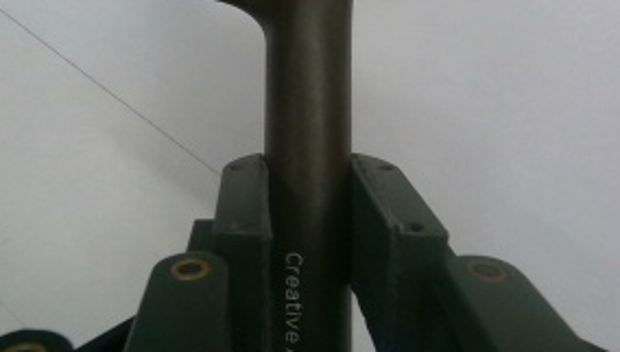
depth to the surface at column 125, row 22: 22.3 cm.
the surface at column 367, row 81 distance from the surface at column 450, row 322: 16.0 cm.
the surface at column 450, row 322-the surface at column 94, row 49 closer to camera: The surface at column 450, row 322.
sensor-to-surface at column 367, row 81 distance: 21.5 cm.
